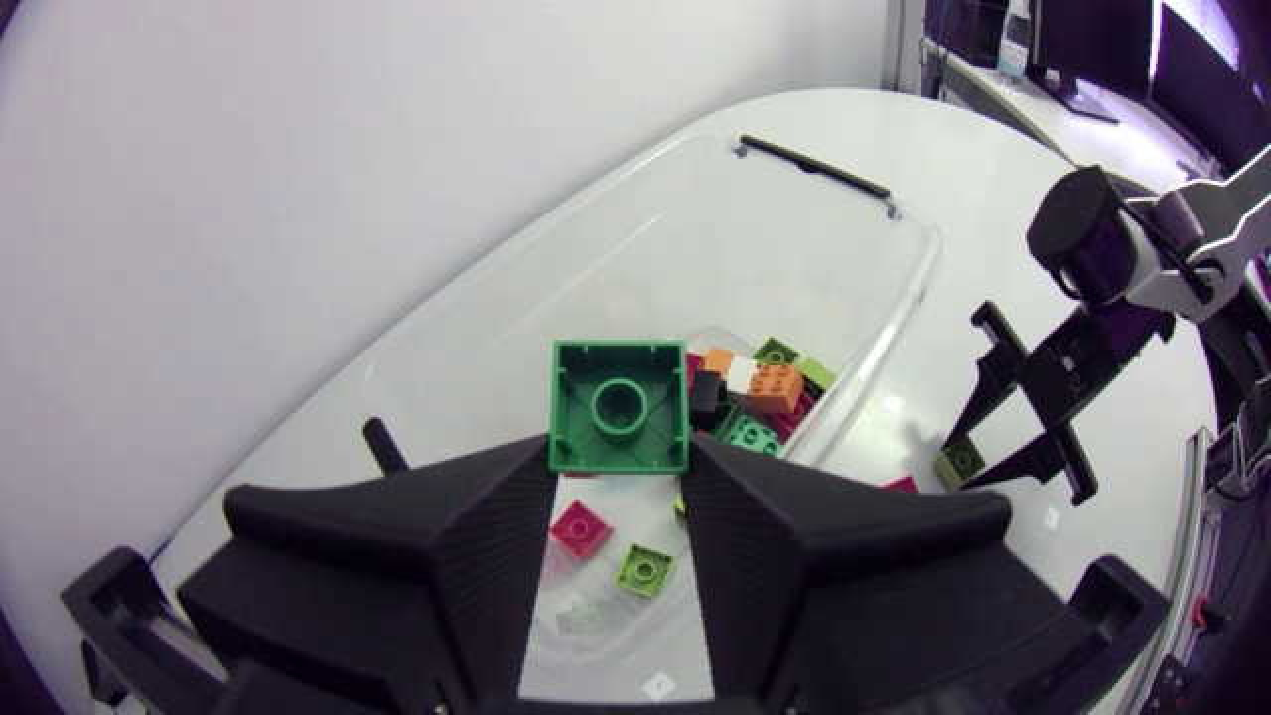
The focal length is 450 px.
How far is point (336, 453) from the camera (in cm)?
38.7
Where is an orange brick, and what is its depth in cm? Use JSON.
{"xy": [779, 378], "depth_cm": 31.1}
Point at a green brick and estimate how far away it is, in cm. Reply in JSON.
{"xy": [620, 400], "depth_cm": 11.1}
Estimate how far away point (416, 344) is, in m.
0.219
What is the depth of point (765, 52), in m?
0.731
